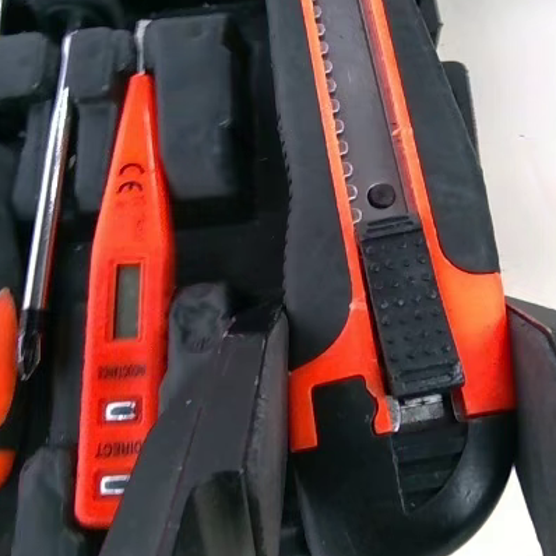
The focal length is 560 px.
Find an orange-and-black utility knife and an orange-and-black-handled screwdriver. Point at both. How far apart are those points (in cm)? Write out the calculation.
Orange-and-black utility knife: pixel (401, 440), depth ≈ 8.1 cm
Orange-and-black-handled screwdriver: pixel (132, 259), depth ≈ 12.1 cm
Gap in the image plane ≈ 6.2 cm
Depth gap = 12.1 − 8.1 = 4.0 cm
Straight-line distance = √(gap in the image plane² + depth gap²) = √(6.2² + 4.0²) = 7.4 cm
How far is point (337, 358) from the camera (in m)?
0.085
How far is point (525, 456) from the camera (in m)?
0.080
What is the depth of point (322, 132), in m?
0.098
